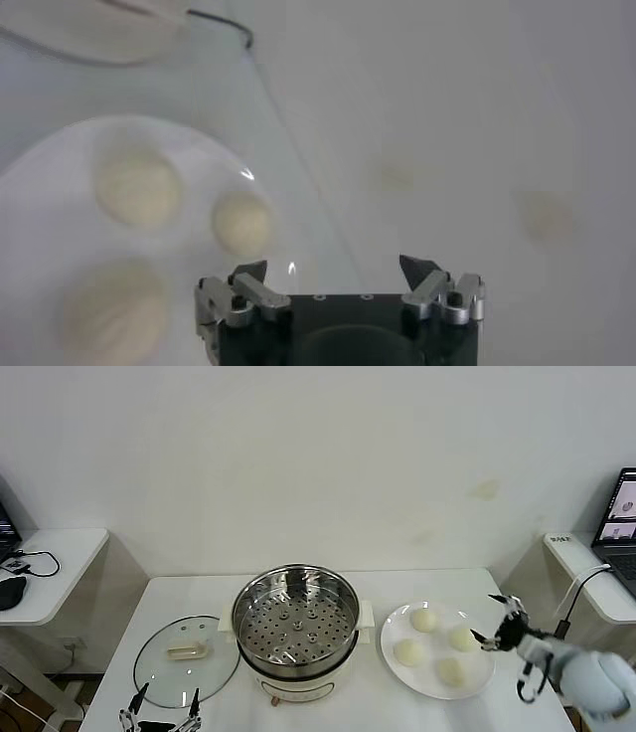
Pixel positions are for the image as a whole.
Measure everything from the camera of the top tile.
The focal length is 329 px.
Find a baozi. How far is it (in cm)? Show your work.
Pixel: (243, 223)
Edge pixels: (242, 190), (242, 258)
Span in the image = 258 − 190 = 68 px
Real span ≈ 9.8 cm
Distance = focal length × real span / span in the image = 329 × 9.8 / 68 = 47.4 cm
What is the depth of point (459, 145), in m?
0.55
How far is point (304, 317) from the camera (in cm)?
15.0
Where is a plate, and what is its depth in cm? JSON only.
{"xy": [39, 219], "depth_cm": 27.1}
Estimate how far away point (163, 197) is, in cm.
37.8
